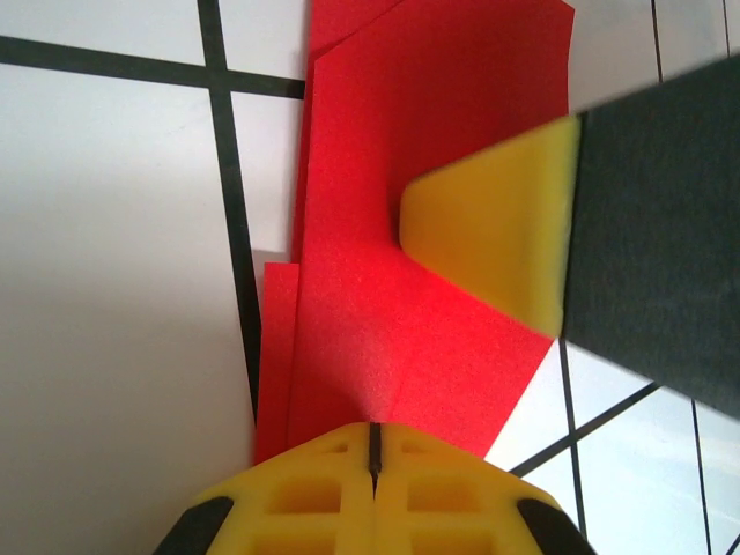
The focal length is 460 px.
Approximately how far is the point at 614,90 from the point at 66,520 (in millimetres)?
205

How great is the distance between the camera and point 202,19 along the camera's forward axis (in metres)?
0.08

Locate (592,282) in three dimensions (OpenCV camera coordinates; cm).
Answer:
(3.5, 0.0, 7.1)

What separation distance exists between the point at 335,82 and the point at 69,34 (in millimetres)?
47

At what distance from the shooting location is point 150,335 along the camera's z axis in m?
0.07

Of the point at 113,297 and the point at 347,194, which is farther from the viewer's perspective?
the point at 347,194

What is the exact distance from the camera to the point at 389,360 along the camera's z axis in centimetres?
10.0

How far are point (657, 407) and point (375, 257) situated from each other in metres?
0.15

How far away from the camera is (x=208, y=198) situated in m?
0.08

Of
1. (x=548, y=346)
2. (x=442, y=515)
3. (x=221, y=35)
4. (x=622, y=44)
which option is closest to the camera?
(x=442, y=515)

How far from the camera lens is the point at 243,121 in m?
0.08

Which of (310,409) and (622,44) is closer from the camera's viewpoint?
(310,409)

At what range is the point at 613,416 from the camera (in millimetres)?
161

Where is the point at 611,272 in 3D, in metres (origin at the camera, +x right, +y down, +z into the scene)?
(0.038, -0.001, 0.070)

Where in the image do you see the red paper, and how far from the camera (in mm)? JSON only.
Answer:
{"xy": [370, 231], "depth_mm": 98}

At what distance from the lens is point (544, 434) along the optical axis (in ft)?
0.45

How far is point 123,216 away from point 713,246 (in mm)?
89

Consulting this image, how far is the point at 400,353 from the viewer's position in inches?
4.04
